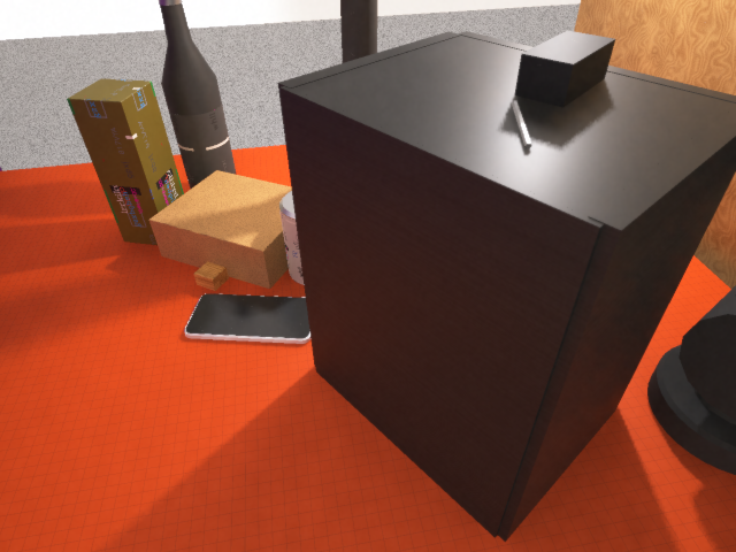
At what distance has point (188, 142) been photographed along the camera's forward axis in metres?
0.73

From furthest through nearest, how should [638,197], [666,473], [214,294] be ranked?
1. [214,294]
2. [666,473]
3. [638,197]

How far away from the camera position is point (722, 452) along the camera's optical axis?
437 mm

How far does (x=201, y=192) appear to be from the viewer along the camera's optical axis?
2.351 feet

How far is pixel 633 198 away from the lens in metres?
0.23

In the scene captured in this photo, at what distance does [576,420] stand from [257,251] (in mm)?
402

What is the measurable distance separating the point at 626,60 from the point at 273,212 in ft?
2.03

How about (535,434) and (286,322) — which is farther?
(286,322)

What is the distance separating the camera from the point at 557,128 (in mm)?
291

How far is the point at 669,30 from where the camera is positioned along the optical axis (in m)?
0.71

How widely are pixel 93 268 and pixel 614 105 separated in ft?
2.14

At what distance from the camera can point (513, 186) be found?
0.791 ft

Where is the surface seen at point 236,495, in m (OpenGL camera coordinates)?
(-0.115, -0.192, -0.442)

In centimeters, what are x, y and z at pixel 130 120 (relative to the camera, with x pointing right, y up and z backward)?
(-28.6, 18.8, -60.9)

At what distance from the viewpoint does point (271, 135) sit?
280.0cm

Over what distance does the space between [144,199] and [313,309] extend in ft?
1.13

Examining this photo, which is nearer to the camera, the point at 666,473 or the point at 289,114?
the point at 289,114

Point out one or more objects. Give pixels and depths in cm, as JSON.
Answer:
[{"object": "block", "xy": [211, 276], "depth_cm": 63.9}, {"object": "bottle", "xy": [193, 100], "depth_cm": 69.6}]
